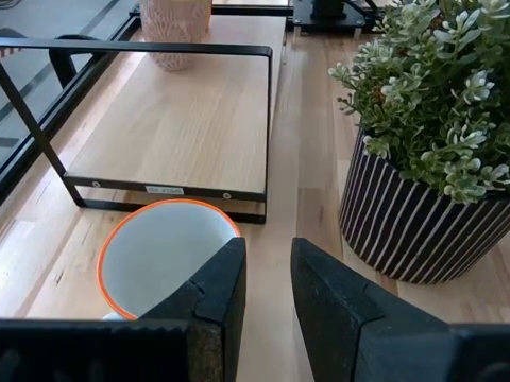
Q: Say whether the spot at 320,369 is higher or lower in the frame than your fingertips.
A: Lower.
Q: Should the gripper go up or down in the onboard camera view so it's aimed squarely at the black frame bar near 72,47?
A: Up.
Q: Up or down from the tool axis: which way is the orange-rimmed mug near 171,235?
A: Down.
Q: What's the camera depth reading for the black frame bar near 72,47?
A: 9.3 inches.
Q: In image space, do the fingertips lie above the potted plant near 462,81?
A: No.
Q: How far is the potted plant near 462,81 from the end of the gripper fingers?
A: 6.0 inches.
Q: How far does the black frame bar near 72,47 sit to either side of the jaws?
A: 5.0 inches to the left.
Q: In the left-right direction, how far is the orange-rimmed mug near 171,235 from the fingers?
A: 2.3 inches to the left.
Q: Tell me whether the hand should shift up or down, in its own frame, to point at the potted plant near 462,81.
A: Up.
